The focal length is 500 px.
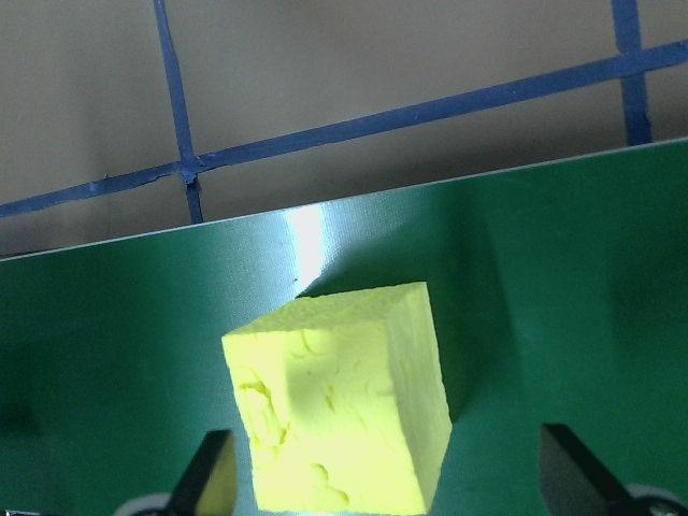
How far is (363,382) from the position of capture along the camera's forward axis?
14.5cm

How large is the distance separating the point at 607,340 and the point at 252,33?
23.8 cm

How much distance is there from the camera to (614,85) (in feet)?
0.744

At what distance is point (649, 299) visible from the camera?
0.175m

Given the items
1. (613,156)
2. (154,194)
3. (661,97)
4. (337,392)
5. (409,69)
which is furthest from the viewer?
(154,194)

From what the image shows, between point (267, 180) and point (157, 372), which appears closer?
point (157, 372)

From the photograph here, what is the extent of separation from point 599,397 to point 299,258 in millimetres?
128

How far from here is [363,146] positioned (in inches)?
10.57

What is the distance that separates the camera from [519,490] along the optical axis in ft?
0.637

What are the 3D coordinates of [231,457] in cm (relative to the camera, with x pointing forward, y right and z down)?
(14.3, -3.4, 5.8)

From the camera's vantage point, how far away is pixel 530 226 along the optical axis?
183 mm

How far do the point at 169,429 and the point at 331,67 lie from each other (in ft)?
0.675

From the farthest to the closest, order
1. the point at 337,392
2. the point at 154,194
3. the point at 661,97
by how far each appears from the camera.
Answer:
1. the point at 154,194
2. the point at 661,97
3. the point at 337,392

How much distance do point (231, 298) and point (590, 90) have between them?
19.2 cm

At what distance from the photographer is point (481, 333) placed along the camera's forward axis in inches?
7.63

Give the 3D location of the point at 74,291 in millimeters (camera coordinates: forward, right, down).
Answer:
(256, -141, 18)

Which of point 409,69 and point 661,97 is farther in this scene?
point 409,69

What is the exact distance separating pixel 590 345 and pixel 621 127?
0.110m

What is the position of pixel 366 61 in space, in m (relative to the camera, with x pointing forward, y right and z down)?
(0.262, 0.009, -0.103)

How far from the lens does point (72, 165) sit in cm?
33.5

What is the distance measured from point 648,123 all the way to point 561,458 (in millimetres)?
169

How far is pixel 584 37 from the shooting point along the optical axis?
0.748 ft
